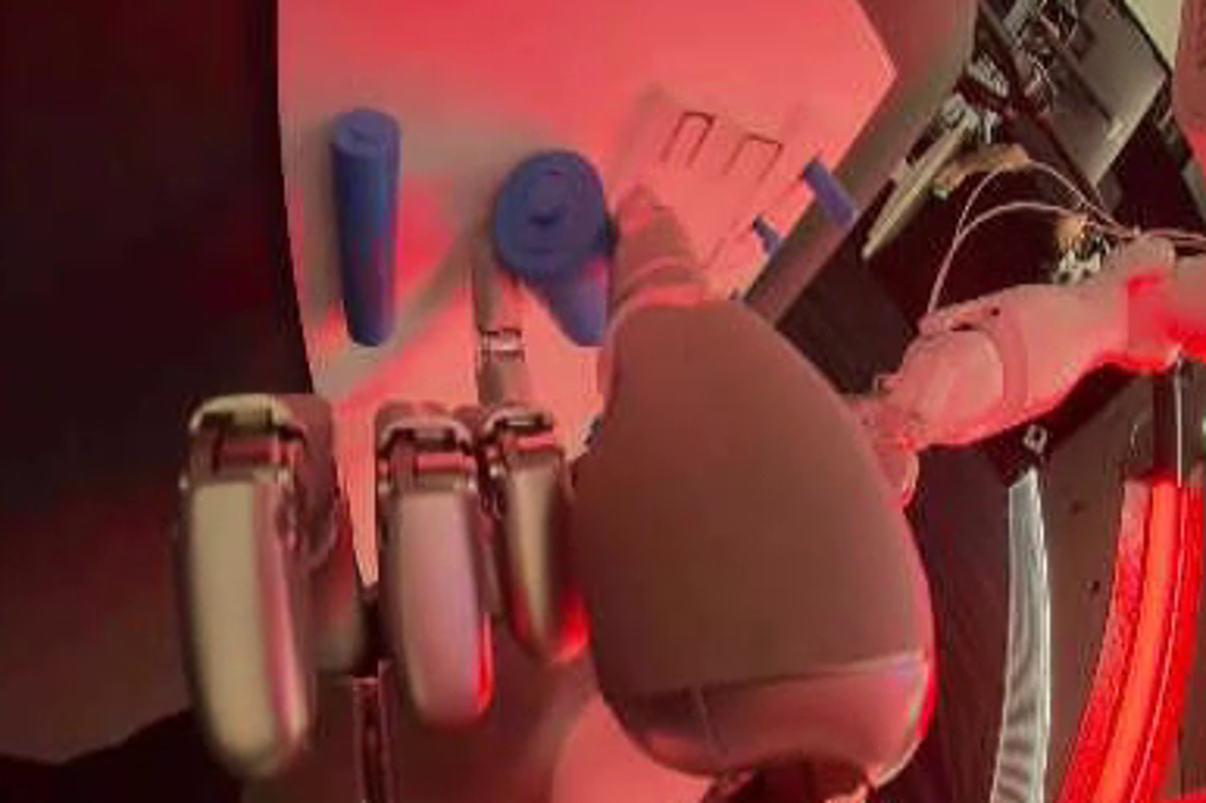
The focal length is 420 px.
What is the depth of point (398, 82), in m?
0.077
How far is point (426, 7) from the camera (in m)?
0.070
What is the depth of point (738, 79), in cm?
14.7
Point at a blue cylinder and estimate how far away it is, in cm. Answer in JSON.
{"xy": [363, 223], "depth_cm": 7.8}
